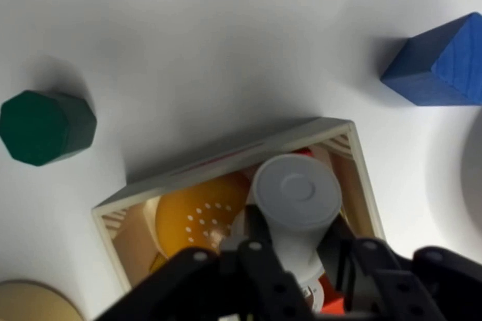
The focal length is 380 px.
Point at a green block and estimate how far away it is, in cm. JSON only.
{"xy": [46, 128], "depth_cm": 18.9}
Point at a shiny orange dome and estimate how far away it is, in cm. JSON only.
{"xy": [199, 214], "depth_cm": 21.9}
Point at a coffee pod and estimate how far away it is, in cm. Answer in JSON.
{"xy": [298, 188], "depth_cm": 15.4}
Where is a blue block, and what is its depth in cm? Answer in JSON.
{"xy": [460, 64], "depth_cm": 16.6}
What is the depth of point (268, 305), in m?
0.091
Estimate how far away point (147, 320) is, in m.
0.092
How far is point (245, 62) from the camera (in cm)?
22.5
